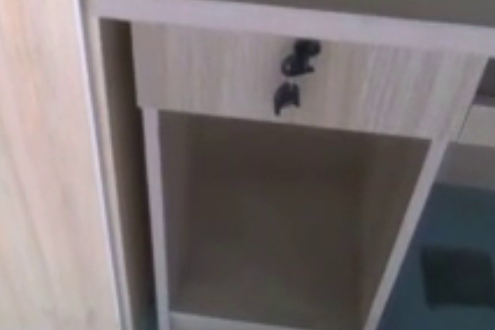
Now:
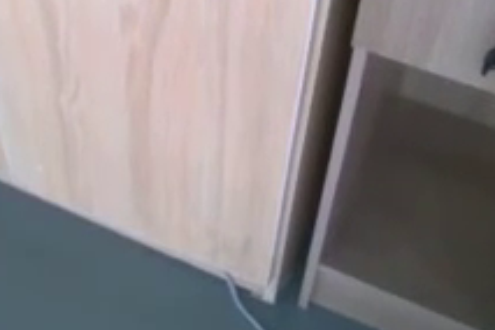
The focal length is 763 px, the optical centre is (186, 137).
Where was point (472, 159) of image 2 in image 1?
[296, 158]
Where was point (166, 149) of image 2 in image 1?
out of view
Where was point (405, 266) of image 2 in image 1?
[255, 288]
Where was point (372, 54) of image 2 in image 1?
[163, 111]
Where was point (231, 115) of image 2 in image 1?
[33, 198]
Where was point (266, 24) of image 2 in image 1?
[41, 104]
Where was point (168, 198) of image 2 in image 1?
out of view
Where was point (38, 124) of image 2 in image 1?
out of view
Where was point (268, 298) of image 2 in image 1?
out of view
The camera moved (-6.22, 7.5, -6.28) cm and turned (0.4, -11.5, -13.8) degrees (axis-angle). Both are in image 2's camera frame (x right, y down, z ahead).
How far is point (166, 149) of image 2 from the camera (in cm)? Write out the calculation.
Match in image 1: out of view, so can't triangulate
Estimated depth ≈ 97.0 cm
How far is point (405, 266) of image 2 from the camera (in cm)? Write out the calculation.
Match in image 1: (255, 288)
Lens distortion: small
With the camera's turn undone = (255, 288) rotated by (-0.4, 11.5, 13.8) degrees = (372, 330)
Parallax in y = 330 - 266 = 64 px
Pixels from centre = 330 - 137 = 193 px
Depth = (focal length × move down - pixels from centre × move ahead) / parallax = (763 × 7.5 - 193 × (-6.28)) / 64 = (5722.5 - (-1212.04)) / 64 = 6934.54 / 64 = 108.4 cm
